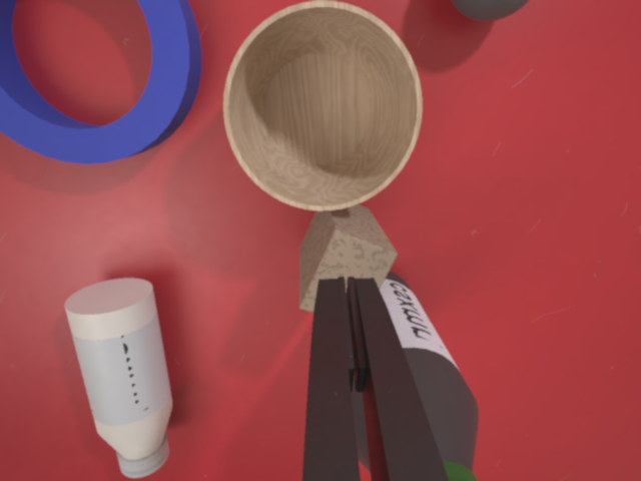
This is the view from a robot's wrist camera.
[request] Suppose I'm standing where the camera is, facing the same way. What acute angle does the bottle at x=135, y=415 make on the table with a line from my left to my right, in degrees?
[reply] about 89 deg
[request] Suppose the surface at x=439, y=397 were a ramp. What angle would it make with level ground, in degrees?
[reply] about 62 deg
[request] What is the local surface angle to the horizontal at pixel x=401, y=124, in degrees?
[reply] about 86 deg
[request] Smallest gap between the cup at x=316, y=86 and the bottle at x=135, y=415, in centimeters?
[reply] about 9.8 centimeters
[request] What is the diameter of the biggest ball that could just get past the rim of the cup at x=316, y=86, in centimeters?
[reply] about 7.5 centimeters
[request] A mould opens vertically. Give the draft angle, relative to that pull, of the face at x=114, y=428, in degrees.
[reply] about 85 deg
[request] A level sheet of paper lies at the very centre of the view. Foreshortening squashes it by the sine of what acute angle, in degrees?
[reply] about 70 deg
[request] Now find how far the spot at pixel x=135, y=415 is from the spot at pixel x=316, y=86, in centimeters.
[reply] about 21.0 centimeters
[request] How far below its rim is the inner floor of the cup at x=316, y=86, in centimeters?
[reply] about 5.7 centimeters
